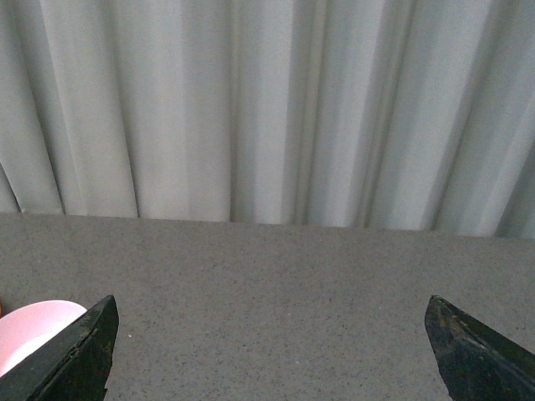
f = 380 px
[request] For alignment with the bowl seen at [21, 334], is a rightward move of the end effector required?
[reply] no
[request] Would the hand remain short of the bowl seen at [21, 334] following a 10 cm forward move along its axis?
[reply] yes
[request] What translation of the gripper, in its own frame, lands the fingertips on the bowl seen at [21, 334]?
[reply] 25.5 cm to the left, 26.1 cm down, 23.1 cm forward
